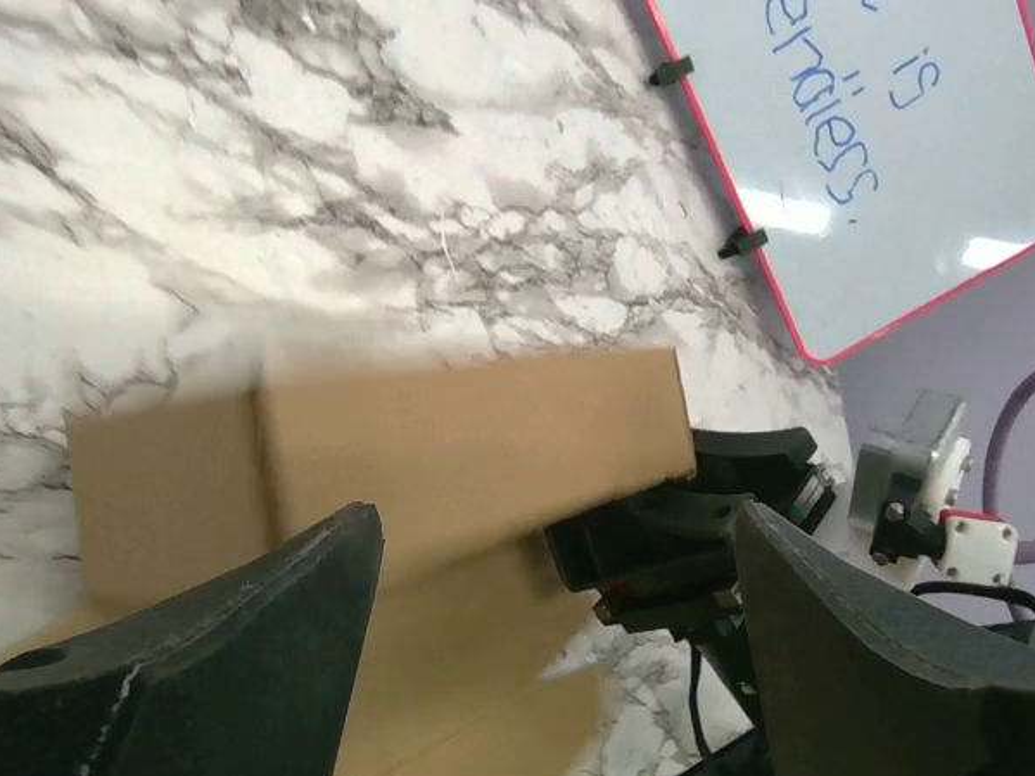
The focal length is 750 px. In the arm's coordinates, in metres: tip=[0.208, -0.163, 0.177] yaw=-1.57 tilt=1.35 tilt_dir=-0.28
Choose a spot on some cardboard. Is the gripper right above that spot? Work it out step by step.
Cardboard: at (489, 448)
Spot straight below the gripper: (173, 587)
Error right in the picture ≈ 0.029 m
Error up in the picture ≈ 0.032 m
Picture right, in the arm's axes = (cos(yaw), sin(yaw)) = (cos(-1.57), sin(-1.57)) = (0.001, -1.000)
Picture up, in the arm's axes = (-sin(yaw), cos(yaw)) = (1.000, 0.001)
Move = error right · picture right + error up · picture up = 0.029 · (0.001, -1.000) + 0.032 · (1.000, 0.001) = (0.032, -0.029) m
Target = tip + move = (0.208, -0.163) + (0.032, -0.029) = (0.240, -0.192) m
Length of the move = √(0.032² + (-0.029)²) = 0.043 m
Lined up (within 0.02 m)? 0.043 ≥ 0.02, so no
